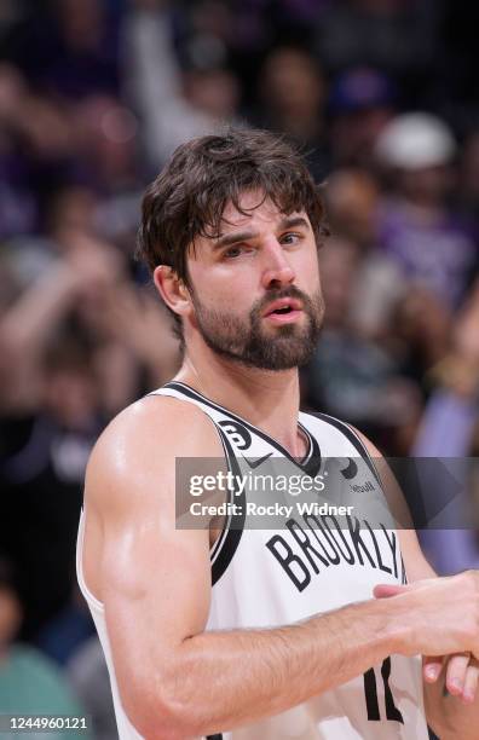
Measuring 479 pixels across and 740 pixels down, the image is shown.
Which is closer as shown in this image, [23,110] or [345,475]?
[345,475]

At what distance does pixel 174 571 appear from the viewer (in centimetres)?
510

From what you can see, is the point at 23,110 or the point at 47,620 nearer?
the point at 47,620

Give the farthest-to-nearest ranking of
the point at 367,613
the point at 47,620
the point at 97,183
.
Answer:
the point at 97,183 > the point at 47,620 > the point at 367,613

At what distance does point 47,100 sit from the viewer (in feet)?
54.3

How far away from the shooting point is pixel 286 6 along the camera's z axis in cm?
1992

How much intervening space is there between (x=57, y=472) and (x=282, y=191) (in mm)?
5947

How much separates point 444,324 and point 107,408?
9.34 feet

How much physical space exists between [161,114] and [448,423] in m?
6.95

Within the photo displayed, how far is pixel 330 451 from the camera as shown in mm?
6590

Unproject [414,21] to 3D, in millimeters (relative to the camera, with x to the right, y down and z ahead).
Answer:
(1447, -2890, 20437)

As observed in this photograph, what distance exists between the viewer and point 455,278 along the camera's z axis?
15961 mm

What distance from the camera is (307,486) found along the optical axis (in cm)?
611

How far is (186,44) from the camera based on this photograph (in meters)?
17.9

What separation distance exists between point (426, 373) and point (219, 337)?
826cm

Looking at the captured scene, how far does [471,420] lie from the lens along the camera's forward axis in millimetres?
10594

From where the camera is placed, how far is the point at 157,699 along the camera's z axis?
4902 millimetres

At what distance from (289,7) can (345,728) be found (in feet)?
47.8

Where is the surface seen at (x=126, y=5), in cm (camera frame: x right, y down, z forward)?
(-84, -270, 1827)

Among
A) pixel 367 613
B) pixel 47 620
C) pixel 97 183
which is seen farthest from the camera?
pixel 97 183

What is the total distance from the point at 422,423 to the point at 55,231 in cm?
319

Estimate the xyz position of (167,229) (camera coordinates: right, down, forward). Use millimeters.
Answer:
(-182, -357, 6246)

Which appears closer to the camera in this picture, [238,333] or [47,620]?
[238,333]
